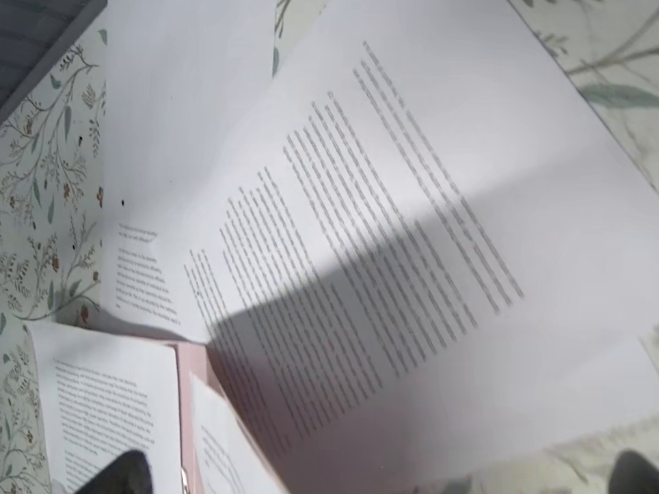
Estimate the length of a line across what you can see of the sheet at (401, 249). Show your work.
True span: about 22.9 cm
Endpoints: (273, 83), (552, 443)
Span in the image = sqrt((552 - 273)^2 + (443 - 83)^2) = 455 px
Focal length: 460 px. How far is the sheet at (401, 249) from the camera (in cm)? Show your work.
Distance from the camera = focal length * true span / span in the image = 460 * 22.9 / 455 = 23.2 cm
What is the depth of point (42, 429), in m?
0.491
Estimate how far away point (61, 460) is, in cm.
46.0
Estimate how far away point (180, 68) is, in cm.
33.5
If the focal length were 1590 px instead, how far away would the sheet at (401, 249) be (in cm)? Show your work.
Distance from the camera = focal length * true span / span in the image = 1590 * 22.9 / 455 = 80.0 cm
